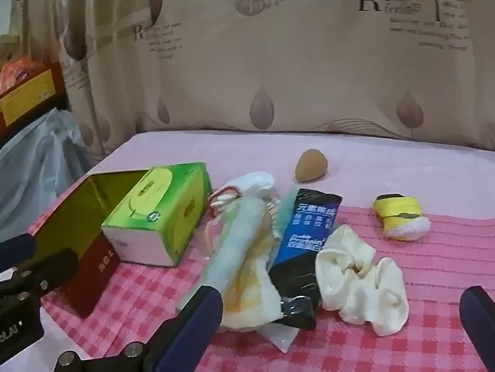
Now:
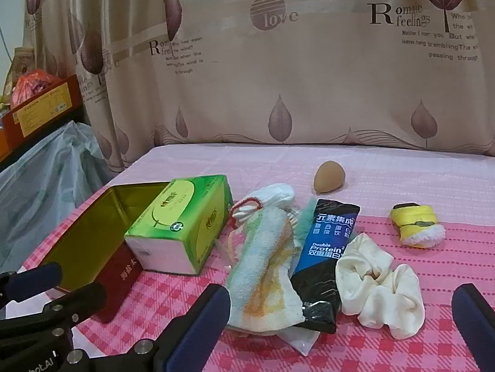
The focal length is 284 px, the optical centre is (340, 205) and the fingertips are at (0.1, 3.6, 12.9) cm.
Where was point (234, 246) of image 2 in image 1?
[211, 236]
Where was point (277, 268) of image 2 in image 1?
[255, 260]
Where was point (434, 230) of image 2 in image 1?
[419, 222]
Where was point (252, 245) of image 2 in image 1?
[230, 236]
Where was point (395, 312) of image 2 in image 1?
[378, 307]
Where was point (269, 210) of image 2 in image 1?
[248, 199]
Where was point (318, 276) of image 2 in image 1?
[297, 270]
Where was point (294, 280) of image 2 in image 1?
[272, 273]
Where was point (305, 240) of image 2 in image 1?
[284, 231]
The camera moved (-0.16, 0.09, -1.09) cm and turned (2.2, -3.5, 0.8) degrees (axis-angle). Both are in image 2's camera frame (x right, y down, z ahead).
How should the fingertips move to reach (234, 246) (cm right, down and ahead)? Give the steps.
Match in image 1: (211, 236)
Lens distortion: too large to triangulate
Depth ≈ 25.6 cm
Right of the camera ≈ -10.1 cm
Down from the camera ≈ 3.9 cm
Offset = (right, down, depth) - fingertips = (-10.1, 3.9, 25.6) - (0.1, 3.6, 12.9) = (-10.2, 0.3, 12.7) cm
Between the fingers? no
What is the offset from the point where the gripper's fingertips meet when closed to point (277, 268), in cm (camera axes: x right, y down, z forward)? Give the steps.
Match in image 1: (255, 260)
Lens distortion: small
Corrected for the turn = (255, 260) rotated by (-2.2, 3.5, -0.8) degrees = (274, 271)
Parallax in x = 274 - 277 = -3 px, too small to triangulate
Depth ≈ 23.2 cm
Right of the camera ≈ -5.3 cm
Down from the camera ≈ 5.3 cm
Offset = (right, down, depth) - fingertips = (-5.3, 5.3, 23.2) - (0.1, 3.6, 12.9) = (-5.4, 1.7, 10.3) cm
Between the fingers? no
